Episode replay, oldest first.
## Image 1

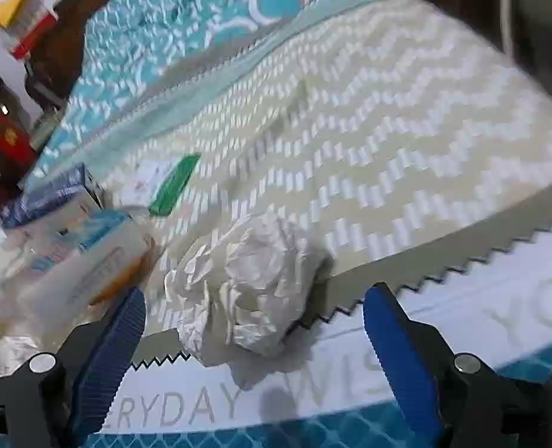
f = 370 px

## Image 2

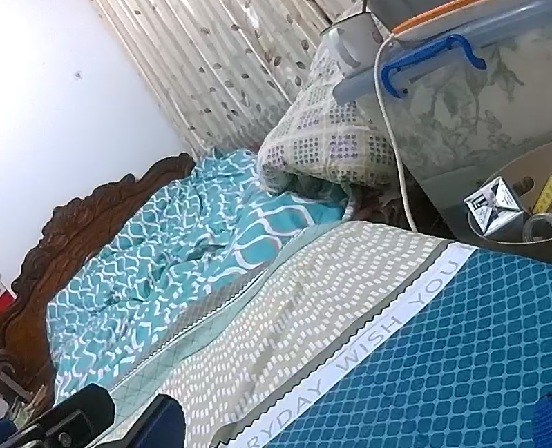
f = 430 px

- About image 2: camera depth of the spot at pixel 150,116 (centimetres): 260.6
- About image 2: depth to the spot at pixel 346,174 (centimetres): 76.2
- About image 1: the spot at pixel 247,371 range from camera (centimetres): 15.6
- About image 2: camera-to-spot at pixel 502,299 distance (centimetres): 27.8
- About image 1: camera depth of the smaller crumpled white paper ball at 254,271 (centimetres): 14.9
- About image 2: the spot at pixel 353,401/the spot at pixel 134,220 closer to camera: spot at pixel 353,401
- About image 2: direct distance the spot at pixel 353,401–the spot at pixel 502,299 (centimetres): 13.6
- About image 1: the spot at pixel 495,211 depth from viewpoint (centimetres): 13.5
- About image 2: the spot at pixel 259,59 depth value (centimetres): 172.7
